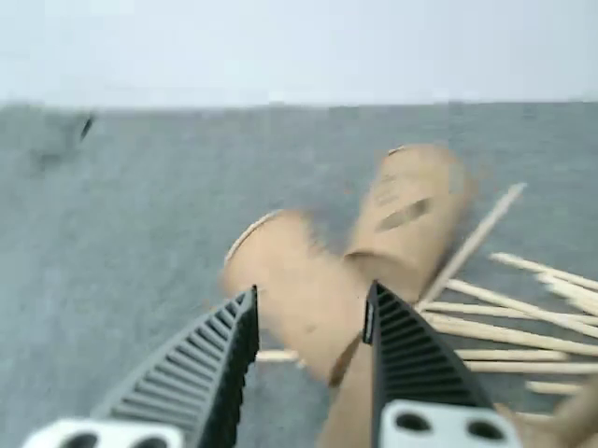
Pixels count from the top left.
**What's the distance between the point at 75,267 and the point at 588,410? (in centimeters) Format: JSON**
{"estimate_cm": 34.9}

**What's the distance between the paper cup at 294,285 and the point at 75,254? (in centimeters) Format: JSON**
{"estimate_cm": 21.1}

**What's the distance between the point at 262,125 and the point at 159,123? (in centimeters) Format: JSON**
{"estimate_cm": 11.9}

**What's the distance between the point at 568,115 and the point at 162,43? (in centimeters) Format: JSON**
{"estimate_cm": 43.2}

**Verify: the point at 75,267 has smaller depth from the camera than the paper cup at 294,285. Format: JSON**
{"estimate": false}

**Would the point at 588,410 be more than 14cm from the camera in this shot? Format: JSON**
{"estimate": true}

